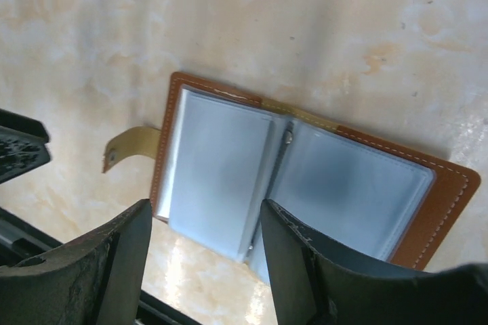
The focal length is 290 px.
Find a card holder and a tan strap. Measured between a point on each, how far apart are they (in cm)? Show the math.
Card holder: pixel (383, 196), depth ≈ 13.1 cm
Tan strap: pixel (136, 141), depth ≈ 19.1 cm
Offset across the image ≈ 13.0 cm
Depth offset = 19.1 - 13.1 = 6.0 cm
Distance = √(offset across the image² + depth offset²) = √(13.0² + 6.0²) = 14.3 cm
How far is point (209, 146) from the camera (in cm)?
17.1
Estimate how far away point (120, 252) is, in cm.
9.6
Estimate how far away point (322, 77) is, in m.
0.147
